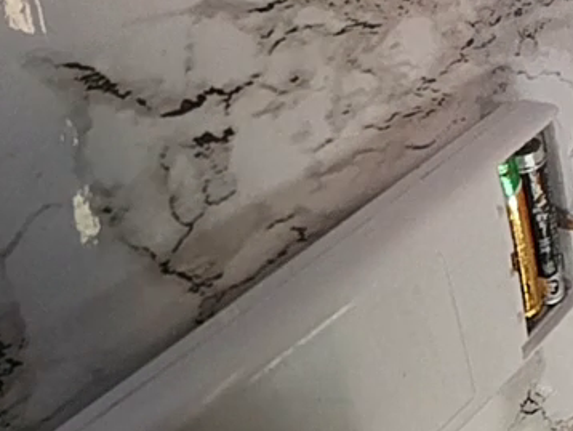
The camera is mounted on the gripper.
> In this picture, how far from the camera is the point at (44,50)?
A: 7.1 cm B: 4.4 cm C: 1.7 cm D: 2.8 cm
A
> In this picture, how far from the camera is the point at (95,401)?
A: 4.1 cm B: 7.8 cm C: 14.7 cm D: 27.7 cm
B
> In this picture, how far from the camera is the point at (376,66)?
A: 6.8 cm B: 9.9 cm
B
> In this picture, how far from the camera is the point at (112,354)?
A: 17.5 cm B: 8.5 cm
B
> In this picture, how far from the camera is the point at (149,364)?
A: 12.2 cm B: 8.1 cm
B
